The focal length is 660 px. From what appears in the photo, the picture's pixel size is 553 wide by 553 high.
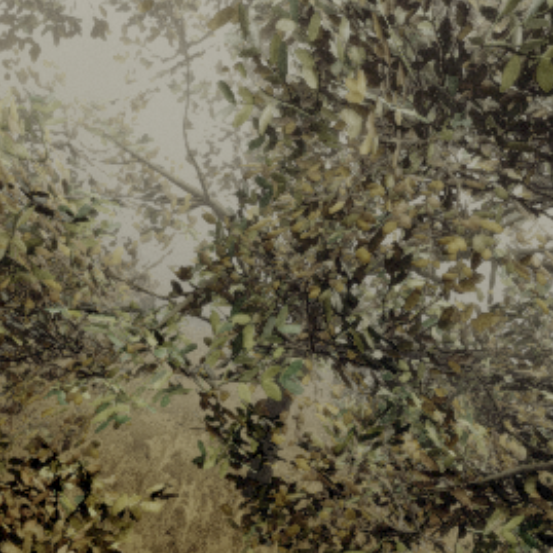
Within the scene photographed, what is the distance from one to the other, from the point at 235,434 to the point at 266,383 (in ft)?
2.63

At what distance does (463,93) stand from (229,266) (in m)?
2.12

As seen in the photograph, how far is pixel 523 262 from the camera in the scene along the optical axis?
3.97m

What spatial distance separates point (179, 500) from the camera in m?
7.48

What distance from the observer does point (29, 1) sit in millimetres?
7933

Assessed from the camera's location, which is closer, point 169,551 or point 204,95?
point 169,551

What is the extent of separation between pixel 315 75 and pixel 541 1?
1264mm

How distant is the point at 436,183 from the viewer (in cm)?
374

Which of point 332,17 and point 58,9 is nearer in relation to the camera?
point 332,17

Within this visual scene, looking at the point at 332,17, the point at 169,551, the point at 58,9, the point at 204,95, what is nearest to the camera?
the point at 332,17

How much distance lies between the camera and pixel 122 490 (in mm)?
7342

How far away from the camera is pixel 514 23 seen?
131 inches

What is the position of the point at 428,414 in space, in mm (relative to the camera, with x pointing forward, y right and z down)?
(5219, 1139, 1089)

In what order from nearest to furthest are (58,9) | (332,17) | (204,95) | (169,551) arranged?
(332,17), (169,551), (58,9), (204,95)

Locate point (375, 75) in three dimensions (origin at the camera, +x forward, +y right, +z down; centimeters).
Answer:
(396, 53, -114)

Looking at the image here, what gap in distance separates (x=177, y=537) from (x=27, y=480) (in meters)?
5.05

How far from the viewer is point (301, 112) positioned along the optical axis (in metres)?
4.00

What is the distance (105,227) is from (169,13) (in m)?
3.49

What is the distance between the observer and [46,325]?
4.67m

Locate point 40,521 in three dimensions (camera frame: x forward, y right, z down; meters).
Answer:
(2.63, -1.01, 1.04)

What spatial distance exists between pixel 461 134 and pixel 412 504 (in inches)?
98.8

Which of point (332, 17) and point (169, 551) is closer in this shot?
point (332, 17)
